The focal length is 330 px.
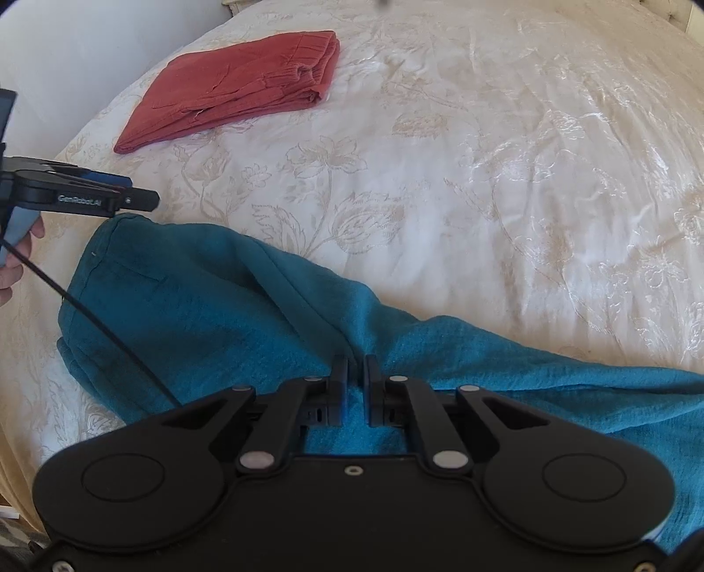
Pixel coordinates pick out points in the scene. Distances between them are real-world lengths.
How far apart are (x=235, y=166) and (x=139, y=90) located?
36.5cm

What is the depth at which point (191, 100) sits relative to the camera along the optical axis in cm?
33.0

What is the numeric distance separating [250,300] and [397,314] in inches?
3.30

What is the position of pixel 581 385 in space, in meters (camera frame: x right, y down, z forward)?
(0.128, 0.054, 0.149)

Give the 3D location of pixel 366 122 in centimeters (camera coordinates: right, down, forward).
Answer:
(1.1, -16.8, 30.1)

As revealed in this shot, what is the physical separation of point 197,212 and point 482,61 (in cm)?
41.6

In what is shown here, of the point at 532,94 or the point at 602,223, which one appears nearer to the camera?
the point at 602,223

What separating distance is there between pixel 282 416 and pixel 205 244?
0.182 meters

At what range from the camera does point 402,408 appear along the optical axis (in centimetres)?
9.5

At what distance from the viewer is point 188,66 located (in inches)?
15.20

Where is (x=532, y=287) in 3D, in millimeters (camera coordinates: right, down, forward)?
(126, -2, 211)

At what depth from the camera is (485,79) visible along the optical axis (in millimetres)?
331

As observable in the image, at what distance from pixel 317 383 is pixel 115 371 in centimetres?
18.6

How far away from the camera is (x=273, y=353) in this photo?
17.5 cm

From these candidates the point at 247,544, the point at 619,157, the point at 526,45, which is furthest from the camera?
the point at 526,45

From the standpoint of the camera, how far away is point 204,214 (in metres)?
0.271

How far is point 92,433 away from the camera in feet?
0.630

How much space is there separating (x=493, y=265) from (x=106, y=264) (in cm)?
30.5

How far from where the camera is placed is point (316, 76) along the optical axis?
344 mm

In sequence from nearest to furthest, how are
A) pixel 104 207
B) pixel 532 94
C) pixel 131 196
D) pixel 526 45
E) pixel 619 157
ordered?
pixel 104 207 < pixel 131 196 < pixel 619 157 < pixel 532 94 < pixel 526 45

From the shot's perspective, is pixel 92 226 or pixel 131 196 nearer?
pixel 131 196

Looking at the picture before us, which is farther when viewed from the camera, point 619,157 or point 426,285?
point 619,157

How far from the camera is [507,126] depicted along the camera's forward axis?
0.934 feet
